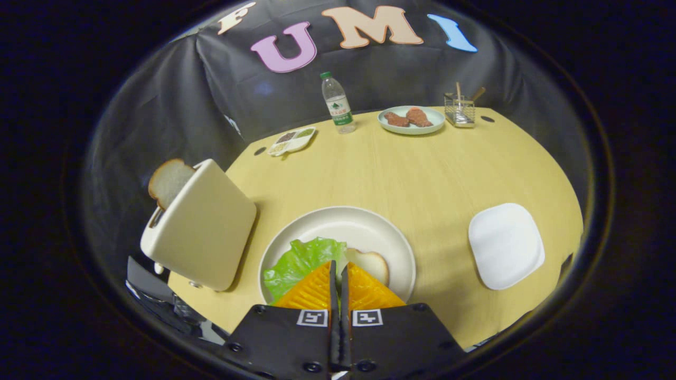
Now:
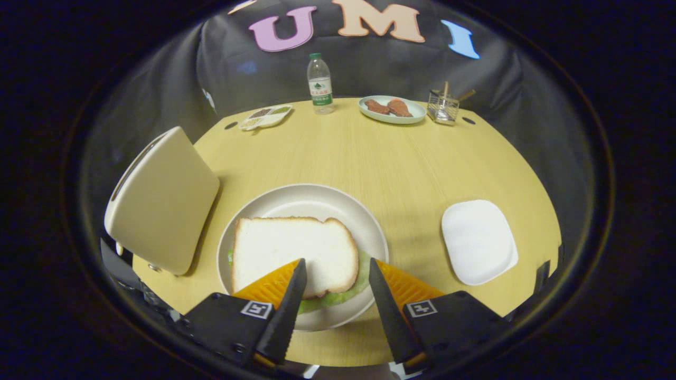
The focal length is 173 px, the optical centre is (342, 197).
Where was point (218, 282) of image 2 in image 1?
[259, 296]
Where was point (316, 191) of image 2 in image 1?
[347, 213]
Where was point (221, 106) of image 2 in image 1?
[246, 131]
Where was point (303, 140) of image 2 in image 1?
[331, 161]
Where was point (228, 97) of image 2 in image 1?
[252, 122]
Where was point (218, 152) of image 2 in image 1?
[251, 178]
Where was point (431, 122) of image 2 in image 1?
[452, 127]
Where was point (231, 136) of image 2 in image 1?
[261, 162]
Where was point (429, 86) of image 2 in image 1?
[441, 89]
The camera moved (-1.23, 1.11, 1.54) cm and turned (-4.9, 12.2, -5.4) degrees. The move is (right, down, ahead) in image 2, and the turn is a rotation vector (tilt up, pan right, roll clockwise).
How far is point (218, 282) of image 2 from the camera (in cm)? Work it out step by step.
Same point in image 1: (259, 296)
Lens distortion: too large to triangulate
Estimated depth: about 16.3 cm
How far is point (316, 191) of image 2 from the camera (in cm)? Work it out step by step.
Same point in image 1: (347, 213)
Lens distortion: small
Without the rotation = (347, 213) rotated by (4.9, -12.2, 5.4) degrees = (309, 197)
Shift in x = 309 - 316 = -7 px, too small to triangulate
Estimated depth: about 22.9 cm
